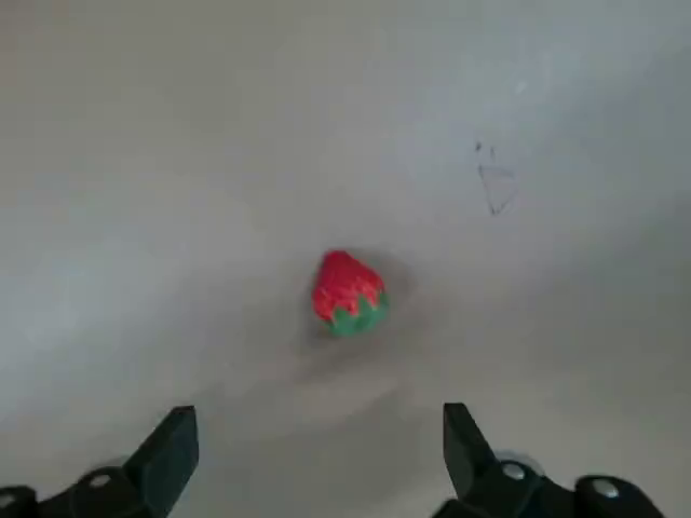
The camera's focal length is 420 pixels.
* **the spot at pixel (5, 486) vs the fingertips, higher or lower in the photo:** lower
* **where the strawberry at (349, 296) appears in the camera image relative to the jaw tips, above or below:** above
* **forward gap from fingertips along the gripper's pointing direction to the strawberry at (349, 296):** 1.9 centimetres
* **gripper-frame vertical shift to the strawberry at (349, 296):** 3.8 centimetres up
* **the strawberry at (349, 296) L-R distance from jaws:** 0.9 centimetres right
